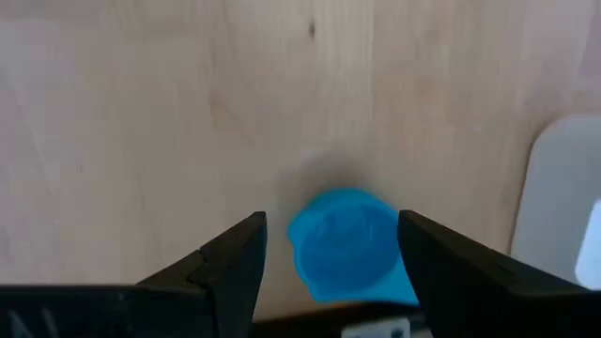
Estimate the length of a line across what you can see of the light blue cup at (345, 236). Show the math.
True span ≈ 6.9 cm
Opposite edges: (335, 190), (360, 300)
Apparent span = √((360 − 335)² + (300 − 190)²) = 113 px
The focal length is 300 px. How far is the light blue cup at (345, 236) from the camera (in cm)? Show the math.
Distance = focal length × true span ÷ apparent span = 300 × 6.9 ÷ 113 = 18.3 cm
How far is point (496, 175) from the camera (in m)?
0.214
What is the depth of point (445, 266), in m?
0.076
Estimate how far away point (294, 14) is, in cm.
15.8
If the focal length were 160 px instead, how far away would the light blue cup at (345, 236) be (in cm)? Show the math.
Distance = focal length × true span ÷ apparent span = 160 × 6.9 ÷ 113 = 9.8 cm
